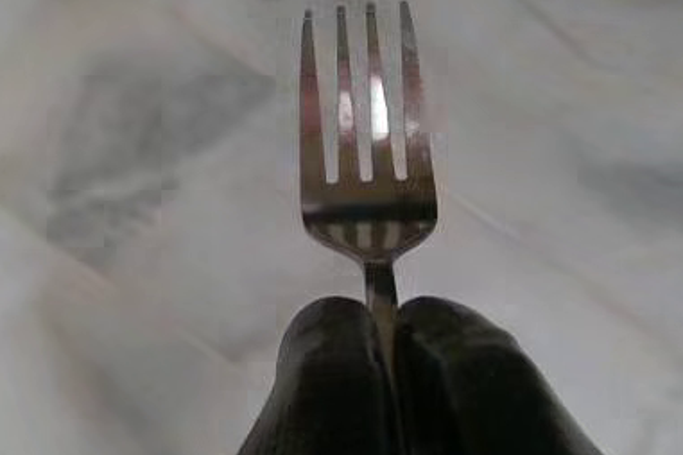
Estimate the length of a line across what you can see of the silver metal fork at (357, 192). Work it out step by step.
Physical size ≈ 2.3 cm
Edge pixels: (301, 195), (435, 190)
Size in pixels = √((435 - 301)² + (195 - 190)²) = 134 px
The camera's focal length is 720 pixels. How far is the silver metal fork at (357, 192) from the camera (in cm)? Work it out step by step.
Depth = focal length × physical size / size in pixels = 720 × 2.3 / 134 = 12.4 cm
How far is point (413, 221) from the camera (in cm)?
11.7
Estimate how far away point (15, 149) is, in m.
0.720
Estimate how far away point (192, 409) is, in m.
0.659
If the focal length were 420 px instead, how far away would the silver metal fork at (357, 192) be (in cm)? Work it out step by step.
Depth = focal length × physical size / size in pixels = 420 × 2.3 / 134 = 7.2 cm
